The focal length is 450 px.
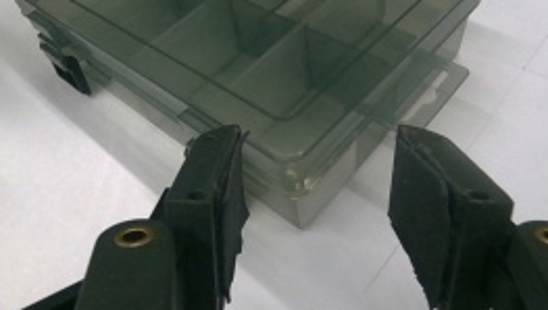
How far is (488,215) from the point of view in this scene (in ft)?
0.232

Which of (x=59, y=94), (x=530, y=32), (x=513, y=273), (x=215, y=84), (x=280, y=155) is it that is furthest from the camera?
(x=59, y=94)

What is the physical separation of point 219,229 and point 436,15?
0.139 meters

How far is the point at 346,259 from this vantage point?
6.80 inches

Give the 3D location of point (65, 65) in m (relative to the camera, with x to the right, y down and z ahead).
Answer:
(-0.103, -0.044, 0.225)

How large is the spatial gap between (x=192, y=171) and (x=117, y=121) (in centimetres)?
15.9

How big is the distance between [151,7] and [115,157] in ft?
0.278

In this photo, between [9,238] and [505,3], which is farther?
[505,3]

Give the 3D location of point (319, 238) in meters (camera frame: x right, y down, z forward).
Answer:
(0.018, 0.033, 0.179)

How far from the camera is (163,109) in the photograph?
0.594ft

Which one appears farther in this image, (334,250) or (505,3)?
(505,3)

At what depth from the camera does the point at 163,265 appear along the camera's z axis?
0.223ft

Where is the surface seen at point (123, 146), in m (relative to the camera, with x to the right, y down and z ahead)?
(-0.073, -0.004, 0.221)

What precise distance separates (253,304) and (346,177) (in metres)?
0.063

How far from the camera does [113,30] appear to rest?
0.639 ft

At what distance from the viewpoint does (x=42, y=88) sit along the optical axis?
0.831 ft

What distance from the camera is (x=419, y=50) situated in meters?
0.171

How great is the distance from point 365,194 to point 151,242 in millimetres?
128

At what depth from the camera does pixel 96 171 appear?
21.4 centimetres

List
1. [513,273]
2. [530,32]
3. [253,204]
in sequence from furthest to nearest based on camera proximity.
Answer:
[530,32] → [253,204] → [513,273]

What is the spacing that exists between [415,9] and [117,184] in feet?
0.490

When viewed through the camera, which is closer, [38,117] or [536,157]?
[536,157]

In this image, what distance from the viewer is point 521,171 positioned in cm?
18.4
